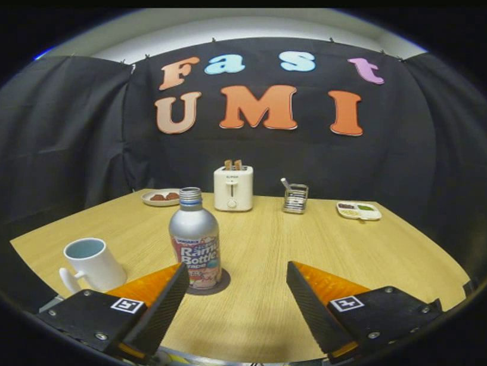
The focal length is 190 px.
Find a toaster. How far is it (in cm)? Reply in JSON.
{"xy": [233, 187], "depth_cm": 67.7}
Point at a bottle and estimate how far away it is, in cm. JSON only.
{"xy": [195, 245], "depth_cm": 23.7}
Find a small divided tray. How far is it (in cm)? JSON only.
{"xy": [358, 211], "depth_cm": 58.4}
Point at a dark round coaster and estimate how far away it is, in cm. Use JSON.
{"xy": [220, 285], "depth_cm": 28.6}
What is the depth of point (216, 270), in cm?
27.1
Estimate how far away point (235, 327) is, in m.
0.191
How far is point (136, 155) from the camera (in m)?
1.045
